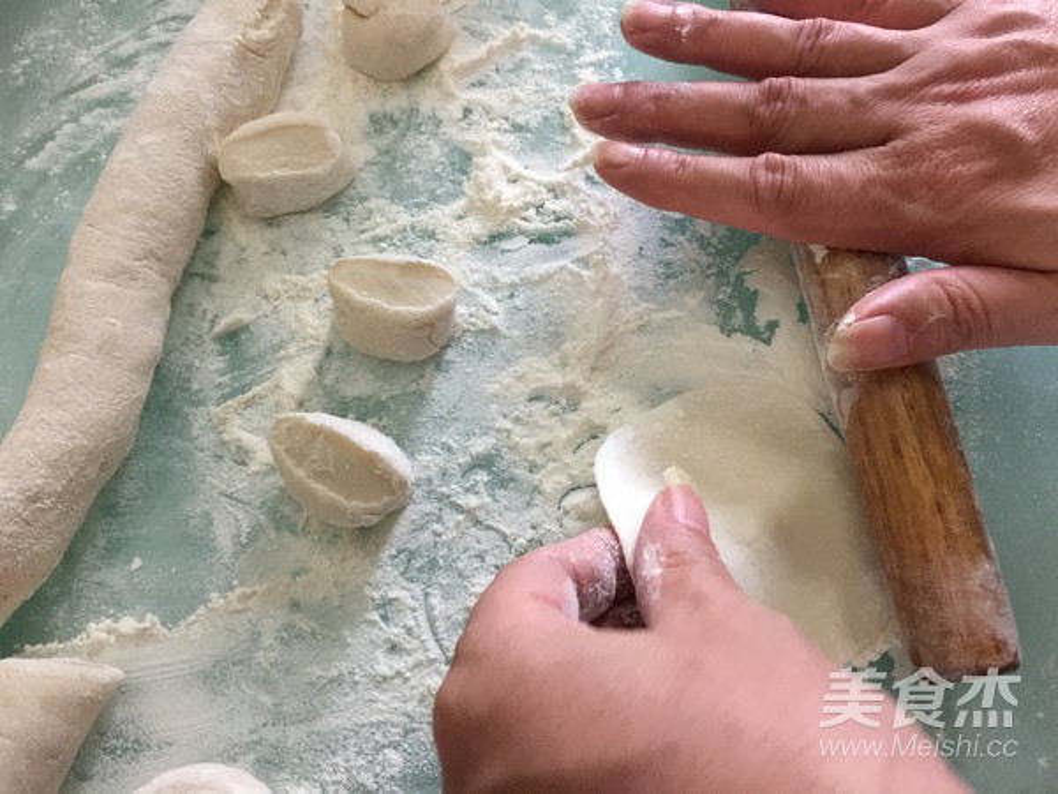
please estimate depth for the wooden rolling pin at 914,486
Maybe 0.400 m.
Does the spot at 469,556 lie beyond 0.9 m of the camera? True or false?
false
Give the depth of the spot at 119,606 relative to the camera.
Looks like 0.438 m.
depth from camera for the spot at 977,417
Its depth is about 0.443 m.
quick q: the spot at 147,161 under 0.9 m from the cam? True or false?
true
